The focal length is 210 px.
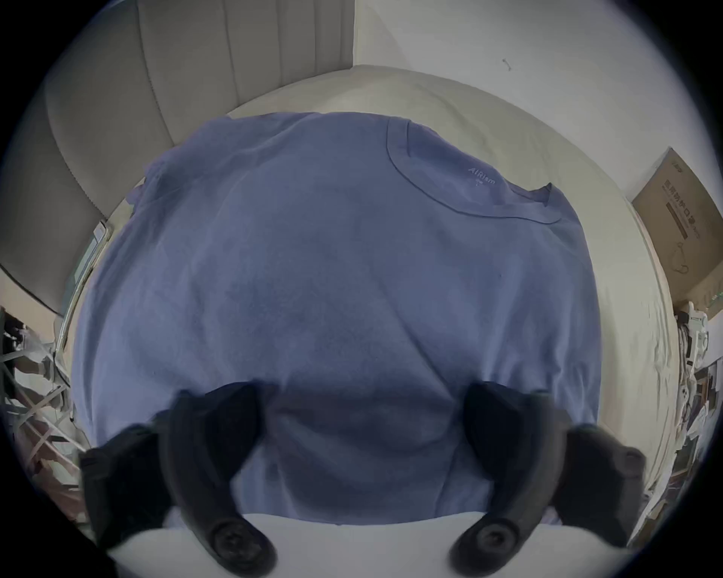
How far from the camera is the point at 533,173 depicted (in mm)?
180

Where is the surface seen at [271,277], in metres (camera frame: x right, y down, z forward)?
(-0.064, -0.009, 0.144)

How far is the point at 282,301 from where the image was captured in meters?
0.142

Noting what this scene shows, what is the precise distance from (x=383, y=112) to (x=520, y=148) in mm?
209

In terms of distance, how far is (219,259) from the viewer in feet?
0.487

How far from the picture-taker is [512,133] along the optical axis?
244 millimetres

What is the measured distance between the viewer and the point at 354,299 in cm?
14.1

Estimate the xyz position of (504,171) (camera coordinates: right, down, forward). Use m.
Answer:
(0.149, -0.124, 0.169)

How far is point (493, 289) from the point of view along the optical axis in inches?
5.82

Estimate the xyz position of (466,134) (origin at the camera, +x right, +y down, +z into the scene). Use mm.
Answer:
(131, -195, 200)

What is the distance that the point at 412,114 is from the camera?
0.214 m

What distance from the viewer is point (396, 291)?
0.469 ft

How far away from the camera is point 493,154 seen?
0.183 meters

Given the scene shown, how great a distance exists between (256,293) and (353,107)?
262mm
